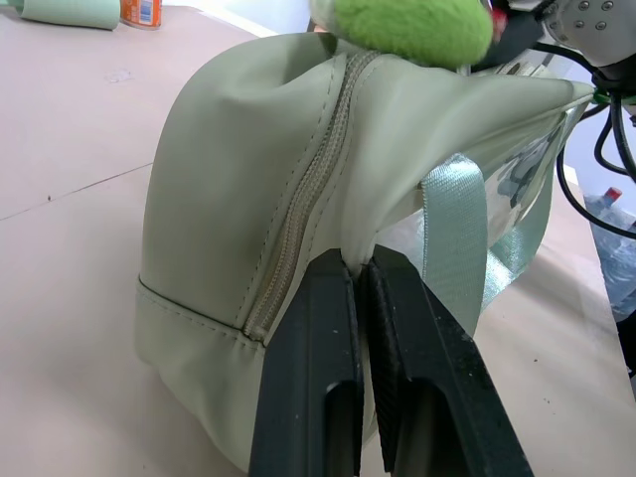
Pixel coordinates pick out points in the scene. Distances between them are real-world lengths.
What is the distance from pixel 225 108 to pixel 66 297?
0.141m

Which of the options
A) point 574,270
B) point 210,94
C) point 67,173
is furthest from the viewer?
point 574,270

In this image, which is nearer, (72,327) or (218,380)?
(218,380)

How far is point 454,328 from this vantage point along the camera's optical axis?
0.219 feet

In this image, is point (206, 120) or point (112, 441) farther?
point (112, 441)

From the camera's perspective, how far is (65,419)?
0.147 meters

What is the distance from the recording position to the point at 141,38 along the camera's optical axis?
1.720 feet

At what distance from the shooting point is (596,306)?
0.344m

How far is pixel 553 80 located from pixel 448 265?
0.263 feet

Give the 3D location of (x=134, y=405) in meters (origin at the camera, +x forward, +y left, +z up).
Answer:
(0.158, 0.076, -0.068)

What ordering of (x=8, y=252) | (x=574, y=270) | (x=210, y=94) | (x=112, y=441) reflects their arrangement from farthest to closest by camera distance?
(x=574, y=270), (x=8, y=252), (x=112, y=441), (x=210, y=94)

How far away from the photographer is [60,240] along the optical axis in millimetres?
215

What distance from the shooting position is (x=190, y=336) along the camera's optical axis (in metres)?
0.129

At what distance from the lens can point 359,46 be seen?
0.392 ft

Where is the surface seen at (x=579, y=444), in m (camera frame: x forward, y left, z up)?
(0.215, -0.145, -0.114)

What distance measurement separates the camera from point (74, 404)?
15.2 centimetres

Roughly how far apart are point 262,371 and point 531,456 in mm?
201

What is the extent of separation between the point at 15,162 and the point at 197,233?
21.9 centimetres

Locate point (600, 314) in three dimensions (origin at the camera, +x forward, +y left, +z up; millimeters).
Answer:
(335, -243, -65)

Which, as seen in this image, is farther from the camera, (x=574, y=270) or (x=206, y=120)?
(x=574, y=270)

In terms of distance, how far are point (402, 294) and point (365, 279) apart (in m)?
0.017

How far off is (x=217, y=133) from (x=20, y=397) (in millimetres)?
131

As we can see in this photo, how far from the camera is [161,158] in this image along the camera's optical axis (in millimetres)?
120
